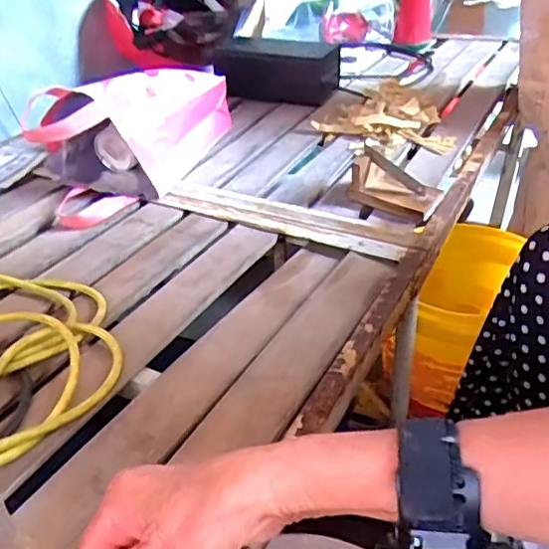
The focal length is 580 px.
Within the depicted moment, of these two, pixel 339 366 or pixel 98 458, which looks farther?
pixel 339 366

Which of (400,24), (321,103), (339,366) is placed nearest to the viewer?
(339,366)

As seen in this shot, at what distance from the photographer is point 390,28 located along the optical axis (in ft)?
4.34

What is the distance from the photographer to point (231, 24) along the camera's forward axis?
48.14 inches

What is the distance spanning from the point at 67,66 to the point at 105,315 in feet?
2.57

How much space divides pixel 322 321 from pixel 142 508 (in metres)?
0.32

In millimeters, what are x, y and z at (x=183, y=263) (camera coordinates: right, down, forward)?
(-105, -13, 675)

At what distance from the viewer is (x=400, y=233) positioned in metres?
0.69

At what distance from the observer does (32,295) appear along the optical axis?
62.8 centimetres

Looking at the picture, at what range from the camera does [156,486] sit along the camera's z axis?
0.28 meters

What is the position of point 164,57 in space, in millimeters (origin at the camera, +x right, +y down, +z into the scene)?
(-213, -421, 1130)

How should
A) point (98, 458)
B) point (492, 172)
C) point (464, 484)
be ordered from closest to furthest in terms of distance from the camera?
point (464, 484), point (98, 458), point (492, 172)

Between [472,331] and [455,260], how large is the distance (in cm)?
24.6

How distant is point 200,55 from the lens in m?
1.12

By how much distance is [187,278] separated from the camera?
64.4 centimetres

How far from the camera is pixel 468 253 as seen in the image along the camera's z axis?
3.137ft

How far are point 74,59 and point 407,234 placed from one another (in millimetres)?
851

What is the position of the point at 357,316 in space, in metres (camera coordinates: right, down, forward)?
(0.081, 0.041, 0.571)

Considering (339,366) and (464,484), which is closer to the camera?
(464,484)

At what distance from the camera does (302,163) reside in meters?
0.85

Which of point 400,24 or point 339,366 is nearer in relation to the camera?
point 339,366

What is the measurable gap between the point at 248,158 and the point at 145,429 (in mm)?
520

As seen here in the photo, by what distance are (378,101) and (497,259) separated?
32.2cm
